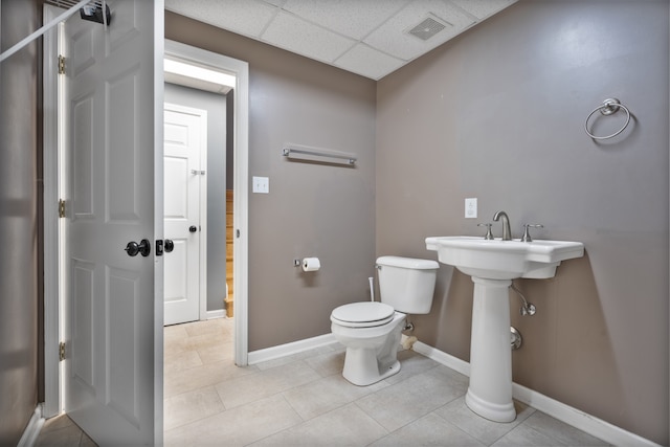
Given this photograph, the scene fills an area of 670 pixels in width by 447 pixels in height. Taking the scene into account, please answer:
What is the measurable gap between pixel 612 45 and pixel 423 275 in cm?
144

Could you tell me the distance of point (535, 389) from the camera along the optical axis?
1617 millimetres

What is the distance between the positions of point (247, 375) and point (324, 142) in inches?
66.5

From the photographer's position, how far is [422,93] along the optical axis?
2223 millimetres

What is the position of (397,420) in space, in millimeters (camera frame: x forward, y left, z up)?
(1484, -300, -948)

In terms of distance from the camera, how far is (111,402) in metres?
1.23

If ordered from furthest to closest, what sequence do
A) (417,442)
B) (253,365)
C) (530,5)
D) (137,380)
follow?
(253,365) > (530,5) > (417,442) > (137,380)

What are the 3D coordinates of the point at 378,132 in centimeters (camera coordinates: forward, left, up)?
(262, -37, 77)

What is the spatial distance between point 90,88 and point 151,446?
1403mm

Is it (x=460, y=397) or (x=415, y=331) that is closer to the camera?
(x=460, y=397)

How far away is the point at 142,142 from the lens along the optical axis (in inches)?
42.4

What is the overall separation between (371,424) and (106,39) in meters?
2.00

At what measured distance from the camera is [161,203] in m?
1.03

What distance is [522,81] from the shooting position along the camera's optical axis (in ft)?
5.49

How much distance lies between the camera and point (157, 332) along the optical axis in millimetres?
1035

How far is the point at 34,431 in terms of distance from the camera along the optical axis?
134 cm

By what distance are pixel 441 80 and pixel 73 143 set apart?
2.13m

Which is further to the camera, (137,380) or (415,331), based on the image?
(415,331)

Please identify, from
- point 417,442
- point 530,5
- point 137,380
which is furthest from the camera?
point 530,5

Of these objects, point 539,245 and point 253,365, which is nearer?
point 539,245

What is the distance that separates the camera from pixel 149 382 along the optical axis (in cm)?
105

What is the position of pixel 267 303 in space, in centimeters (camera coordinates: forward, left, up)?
(215, 47, -55)

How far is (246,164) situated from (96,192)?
2.90 feet
